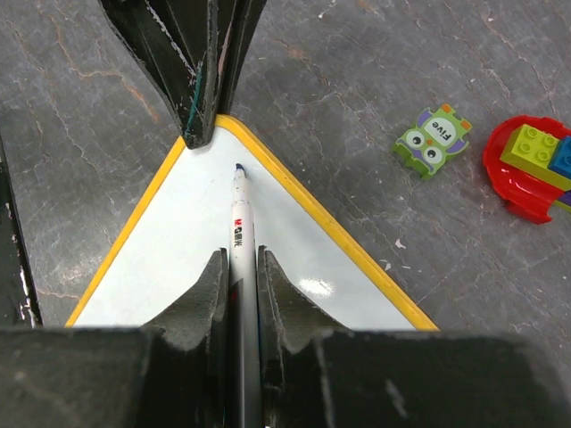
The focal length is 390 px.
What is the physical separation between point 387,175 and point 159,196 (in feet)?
0.833

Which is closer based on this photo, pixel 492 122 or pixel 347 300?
pixel 347 300

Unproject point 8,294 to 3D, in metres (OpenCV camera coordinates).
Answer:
(-0.271, 0.079, 0.350)

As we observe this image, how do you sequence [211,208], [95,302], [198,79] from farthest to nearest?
[95,302] > [211,208] > [198,79]

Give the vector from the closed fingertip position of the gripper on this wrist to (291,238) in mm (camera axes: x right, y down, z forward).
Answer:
(18, -6, 38)

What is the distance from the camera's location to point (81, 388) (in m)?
0.029

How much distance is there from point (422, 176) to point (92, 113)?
35.0 cm

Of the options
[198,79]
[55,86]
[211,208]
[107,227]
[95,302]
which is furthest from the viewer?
[55,86]

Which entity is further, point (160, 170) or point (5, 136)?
point (5, 136)

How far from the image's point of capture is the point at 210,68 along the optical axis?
16.9 centimetres

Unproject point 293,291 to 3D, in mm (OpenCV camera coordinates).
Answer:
(2, 20, 101)

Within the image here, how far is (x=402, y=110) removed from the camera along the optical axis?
0.416 m

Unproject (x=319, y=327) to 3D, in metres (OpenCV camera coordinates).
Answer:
(0.007, 0.023, 0.079)

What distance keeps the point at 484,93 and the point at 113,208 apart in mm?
404

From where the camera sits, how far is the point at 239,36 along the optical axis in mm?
171

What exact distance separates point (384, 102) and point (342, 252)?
28.5 centimetres

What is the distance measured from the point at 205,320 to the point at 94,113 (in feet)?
1.287

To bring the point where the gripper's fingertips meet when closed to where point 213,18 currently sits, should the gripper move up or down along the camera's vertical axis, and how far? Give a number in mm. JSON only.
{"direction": "up", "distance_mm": 97}

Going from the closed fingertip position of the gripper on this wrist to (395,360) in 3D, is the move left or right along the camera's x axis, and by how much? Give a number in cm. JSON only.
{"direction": "right", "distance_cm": 2.5}

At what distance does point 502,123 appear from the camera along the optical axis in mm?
387

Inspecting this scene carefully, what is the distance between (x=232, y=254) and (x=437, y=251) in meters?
0.295

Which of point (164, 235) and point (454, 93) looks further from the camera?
point (454, 93)

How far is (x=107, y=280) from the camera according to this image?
255mm

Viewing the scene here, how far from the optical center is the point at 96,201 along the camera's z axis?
0.376 meters

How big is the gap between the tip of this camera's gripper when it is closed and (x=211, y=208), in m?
0.063

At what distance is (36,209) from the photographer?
0.371 m

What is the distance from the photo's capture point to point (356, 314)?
0.603 ft
